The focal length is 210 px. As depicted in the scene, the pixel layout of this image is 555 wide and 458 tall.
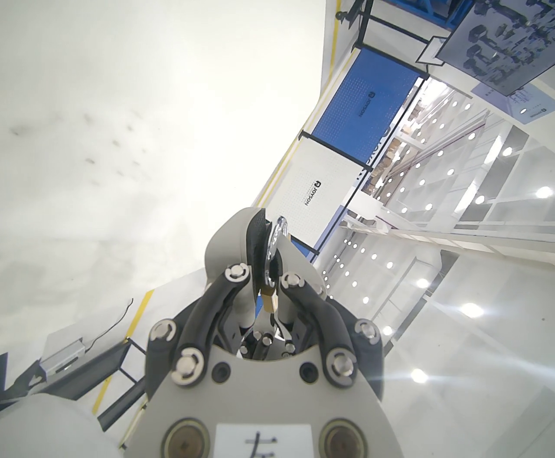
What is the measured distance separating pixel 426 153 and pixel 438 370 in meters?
7.900

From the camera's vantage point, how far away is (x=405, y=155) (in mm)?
9327

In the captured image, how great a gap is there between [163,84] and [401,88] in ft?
11.546

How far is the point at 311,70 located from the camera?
0.421m

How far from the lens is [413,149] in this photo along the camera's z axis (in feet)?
29.457

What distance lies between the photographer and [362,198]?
30.308 feet

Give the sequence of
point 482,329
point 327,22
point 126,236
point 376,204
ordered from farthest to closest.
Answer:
point 376,204 → point 482,329 → point 327,22 → point 126,236

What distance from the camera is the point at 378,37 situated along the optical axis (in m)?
2.349

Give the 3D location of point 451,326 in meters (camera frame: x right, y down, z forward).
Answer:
(5.613, 3.013, 6.036)

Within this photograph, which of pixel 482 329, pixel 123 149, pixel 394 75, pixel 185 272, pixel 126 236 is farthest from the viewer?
pixel 482 329

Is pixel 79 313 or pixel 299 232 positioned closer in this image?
pixel 79 313

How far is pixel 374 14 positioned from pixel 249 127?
3014 millimetres

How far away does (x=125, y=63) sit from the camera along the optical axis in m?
0.142

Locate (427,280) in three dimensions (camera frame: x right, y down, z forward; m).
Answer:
(5.877, 1.924, 7.502)

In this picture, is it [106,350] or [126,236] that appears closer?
[126,236]

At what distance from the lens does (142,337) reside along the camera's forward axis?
2310mm

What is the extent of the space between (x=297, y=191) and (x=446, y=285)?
23.189 ft

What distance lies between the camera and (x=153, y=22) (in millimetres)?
139

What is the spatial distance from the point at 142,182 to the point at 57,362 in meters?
1.689

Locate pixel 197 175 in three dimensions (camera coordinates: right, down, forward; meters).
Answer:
(-0.109, -0.081, 0.308)

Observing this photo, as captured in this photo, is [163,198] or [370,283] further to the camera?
[370,283]

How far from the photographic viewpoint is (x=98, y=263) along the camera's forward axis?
0.245 m

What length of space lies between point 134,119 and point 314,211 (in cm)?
308.3
